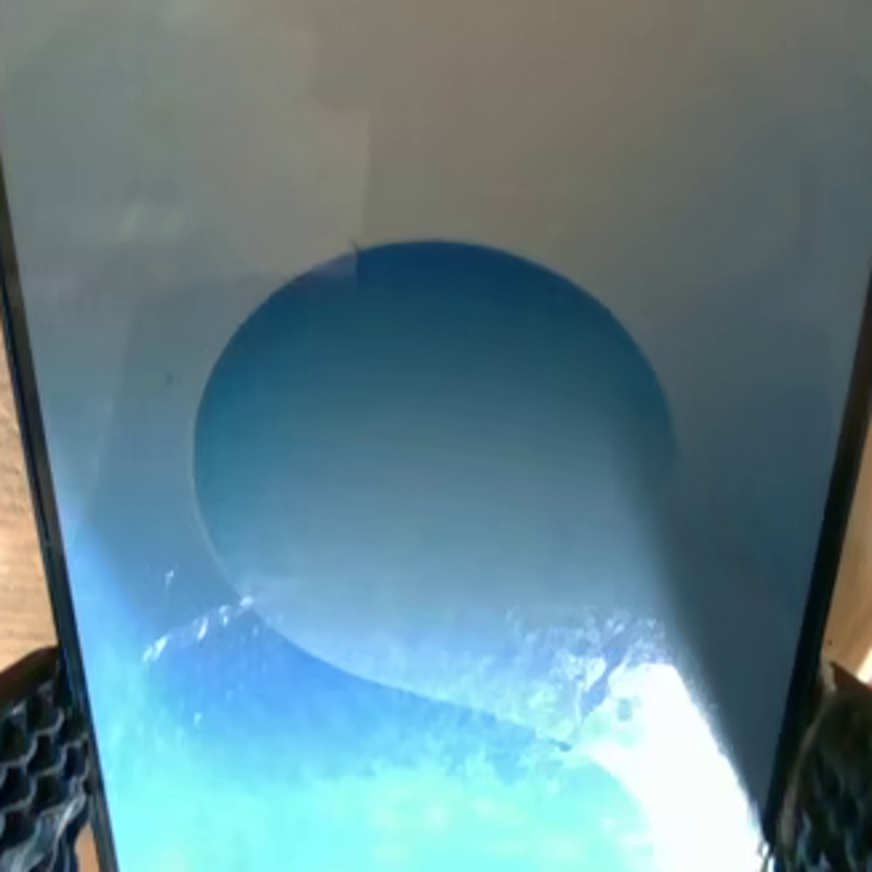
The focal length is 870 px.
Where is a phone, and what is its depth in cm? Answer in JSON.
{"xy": [449, 185], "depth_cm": 7.1}
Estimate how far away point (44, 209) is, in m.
0.074
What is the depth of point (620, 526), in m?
0.081
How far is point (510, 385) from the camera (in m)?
0.076
